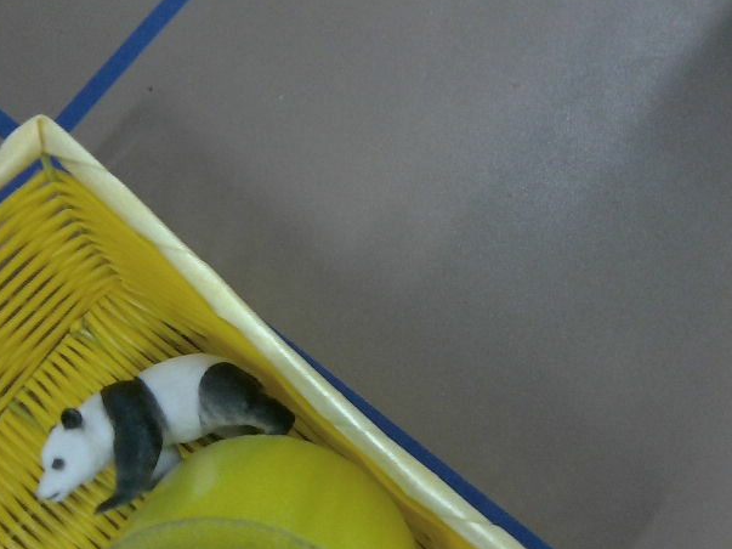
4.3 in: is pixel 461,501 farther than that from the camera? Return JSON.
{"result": true}
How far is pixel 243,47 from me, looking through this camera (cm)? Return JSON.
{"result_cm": 27.0}
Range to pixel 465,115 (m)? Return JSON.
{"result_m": 0.265}
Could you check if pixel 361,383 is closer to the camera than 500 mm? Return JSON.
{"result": true}
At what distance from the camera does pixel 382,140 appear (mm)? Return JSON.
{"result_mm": 264}
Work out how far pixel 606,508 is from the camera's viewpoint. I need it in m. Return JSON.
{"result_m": 0.243}
